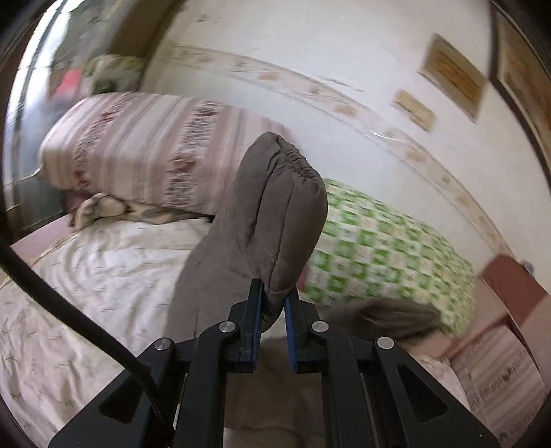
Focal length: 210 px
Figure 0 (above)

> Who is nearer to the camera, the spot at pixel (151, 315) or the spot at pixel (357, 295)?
spot at pixel (151, 315)
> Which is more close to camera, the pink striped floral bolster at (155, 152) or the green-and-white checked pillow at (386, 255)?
pink striped floral bolster
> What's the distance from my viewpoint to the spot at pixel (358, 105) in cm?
60.8
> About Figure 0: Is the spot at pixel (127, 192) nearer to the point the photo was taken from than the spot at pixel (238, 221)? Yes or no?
no
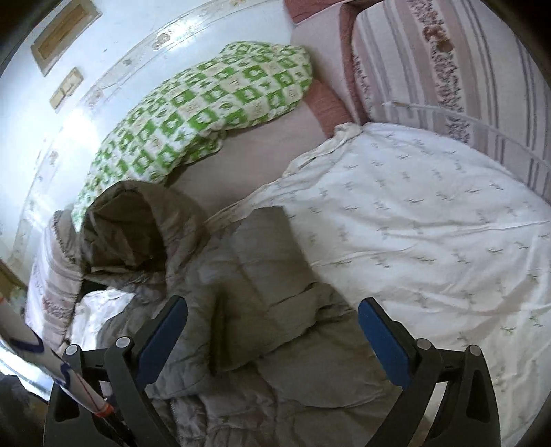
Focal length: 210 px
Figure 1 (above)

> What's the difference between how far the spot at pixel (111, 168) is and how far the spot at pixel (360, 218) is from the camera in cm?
6.7
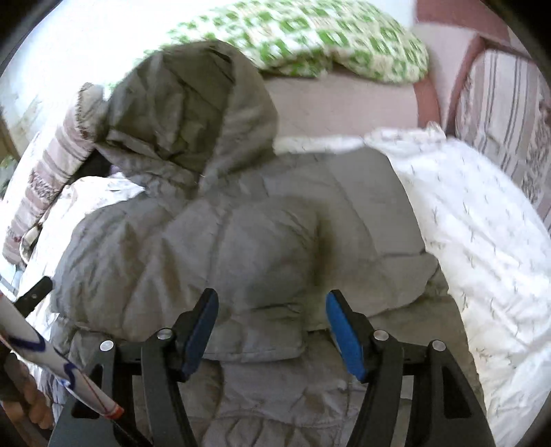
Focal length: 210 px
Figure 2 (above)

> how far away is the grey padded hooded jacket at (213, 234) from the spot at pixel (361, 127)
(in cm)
38.5
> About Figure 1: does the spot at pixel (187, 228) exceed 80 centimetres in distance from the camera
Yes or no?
no
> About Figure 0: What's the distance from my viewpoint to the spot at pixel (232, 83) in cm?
64.8
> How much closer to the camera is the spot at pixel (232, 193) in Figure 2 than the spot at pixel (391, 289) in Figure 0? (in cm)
19.8
